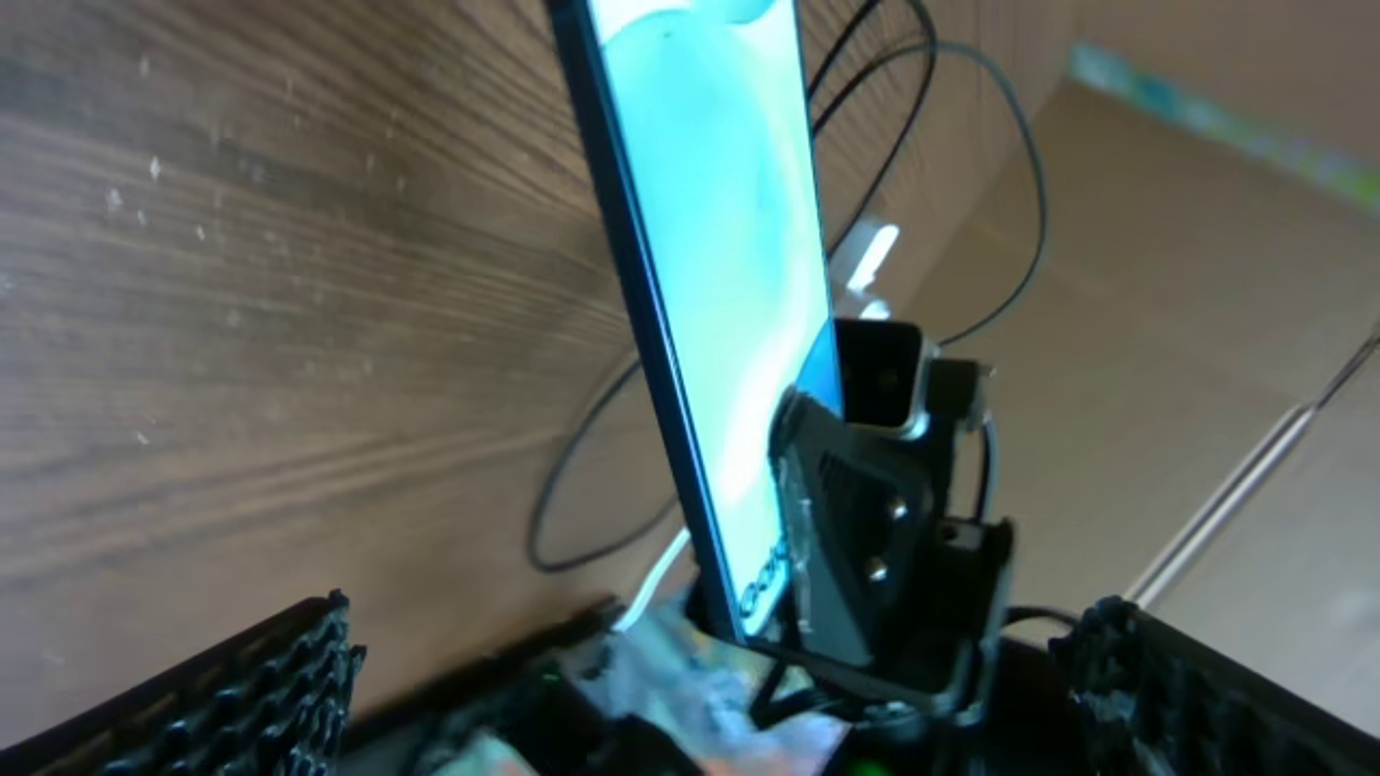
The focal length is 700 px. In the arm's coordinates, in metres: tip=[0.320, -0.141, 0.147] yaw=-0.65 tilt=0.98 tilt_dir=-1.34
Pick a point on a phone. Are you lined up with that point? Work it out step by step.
Phone: at (682, 65)
Going straight down, the gripper lands at: (128, 128)
Error right in the picture ≈ 0.067 m
Error up in the picture ≈ 0.026 m
Picture right, in the arm's axes = (cos(yaw), sin(yaw)) = (cos(-0.65), sin(-0.65)) = (0.796, -0.605)
Picture up, in the arm's axes = (-sin(yaw), cos(yaw)) = (0.605, 0.796)
Move = error right * picture right + error up * picture up = 0.067 * (0.796, -0.605) + 0.026 * (0.605, 0.796) = (0.069, -0.020) m
Goal = tip + move = (0.320, -0.141) + (0.069, -0.020) = (0.389, -0.161) m
Distance to move = sqrt(0.069^2 + (-0.020)^2) = 0.072 m
Lined up (within 0.02 m)? 0.072 >= 0.02, so no
